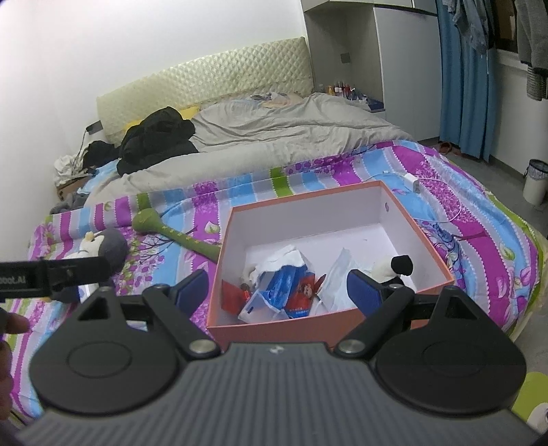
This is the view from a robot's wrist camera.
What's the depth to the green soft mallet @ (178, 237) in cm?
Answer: ~64.7 cm
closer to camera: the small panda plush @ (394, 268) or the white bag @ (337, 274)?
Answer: the small panda plush
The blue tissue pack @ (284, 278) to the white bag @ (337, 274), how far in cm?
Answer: ~11.4 cm
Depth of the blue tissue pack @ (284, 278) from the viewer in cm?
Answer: ~40.2 cm
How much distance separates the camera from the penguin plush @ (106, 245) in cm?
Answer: ~57.3 cm
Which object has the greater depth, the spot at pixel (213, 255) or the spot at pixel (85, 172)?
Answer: the spot at pixel (85, 172)
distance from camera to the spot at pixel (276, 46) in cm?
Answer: ~170.6 cm
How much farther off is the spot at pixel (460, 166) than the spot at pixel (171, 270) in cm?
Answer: ~113.1 cm
